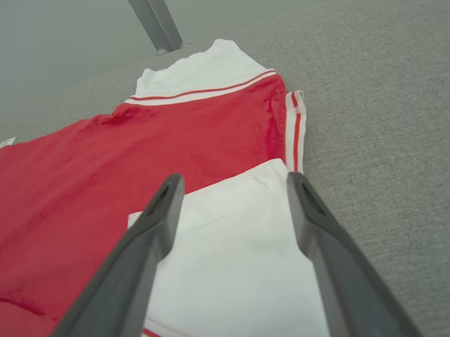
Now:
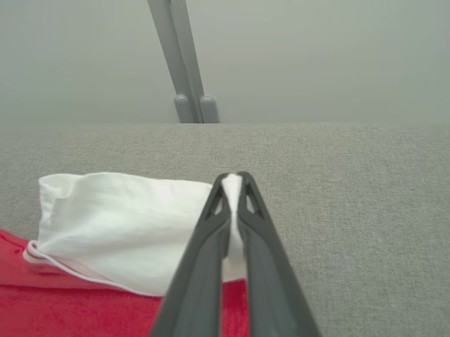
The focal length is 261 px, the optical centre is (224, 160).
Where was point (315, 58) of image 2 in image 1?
out of view
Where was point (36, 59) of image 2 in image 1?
[17, 54]
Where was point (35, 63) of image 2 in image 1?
[16, 59]
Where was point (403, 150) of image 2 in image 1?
out of view
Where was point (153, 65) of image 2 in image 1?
[127, 24]
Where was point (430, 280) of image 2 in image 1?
[416, 67]
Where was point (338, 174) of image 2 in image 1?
[318, 29]
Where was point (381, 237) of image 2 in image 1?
[366, 54]
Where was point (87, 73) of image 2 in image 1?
[68, 53]
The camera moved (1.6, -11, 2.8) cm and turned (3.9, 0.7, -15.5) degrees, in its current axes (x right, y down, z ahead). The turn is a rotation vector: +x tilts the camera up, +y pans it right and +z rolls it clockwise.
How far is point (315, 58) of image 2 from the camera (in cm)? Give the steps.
In image 1: out of view, so can't triangulate
Estimated depth ≈ 53.4 cm
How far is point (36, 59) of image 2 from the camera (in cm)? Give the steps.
In image 1: (17, 54)
Lens distortion: too large to triangulate
Estimated depth ≈ 64.9 cm
